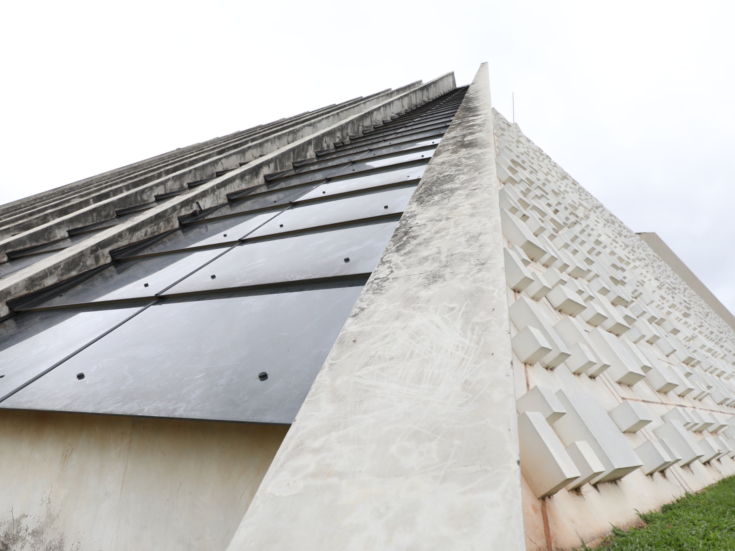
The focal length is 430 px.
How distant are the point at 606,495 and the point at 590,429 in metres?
0.30

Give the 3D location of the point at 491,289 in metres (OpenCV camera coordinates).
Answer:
(0.42, 0.04, 1.43)

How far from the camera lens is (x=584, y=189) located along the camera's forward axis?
12393mm

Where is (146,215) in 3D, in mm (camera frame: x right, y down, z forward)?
(-2349, -640, 4692)

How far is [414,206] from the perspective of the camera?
8.25 ft

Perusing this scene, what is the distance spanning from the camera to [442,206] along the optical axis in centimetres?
231

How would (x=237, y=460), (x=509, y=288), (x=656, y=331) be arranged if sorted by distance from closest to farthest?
(x=237, y=460), (x=509, y=288), (x=656, y=331)

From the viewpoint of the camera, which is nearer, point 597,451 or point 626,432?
point 597,451

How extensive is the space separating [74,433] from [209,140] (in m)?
18.1

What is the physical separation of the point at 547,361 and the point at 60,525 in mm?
2176

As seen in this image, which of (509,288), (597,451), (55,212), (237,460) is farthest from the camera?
(55,212)

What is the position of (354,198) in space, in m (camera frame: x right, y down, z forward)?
(-0.11, -0.71, 3.96)

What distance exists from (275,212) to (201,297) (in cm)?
179

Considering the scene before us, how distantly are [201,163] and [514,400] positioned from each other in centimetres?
762

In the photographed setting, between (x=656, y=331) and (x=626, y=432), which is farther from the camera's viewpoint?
(x=656, y=331)

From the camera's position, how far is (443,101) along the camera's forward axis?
1205 cm

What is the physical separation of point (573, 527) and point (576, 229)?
18.2ft

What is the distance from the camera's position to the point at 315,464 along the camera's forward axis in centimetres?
102

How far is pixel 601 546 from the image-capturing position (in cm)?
124

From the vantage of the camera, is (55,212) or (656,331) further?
(55,212)

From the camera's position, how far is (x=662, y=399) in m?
2.93

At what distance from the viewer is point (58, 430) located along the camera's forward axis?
2.17m

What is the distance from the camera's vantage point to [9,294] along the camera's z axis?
358 cm
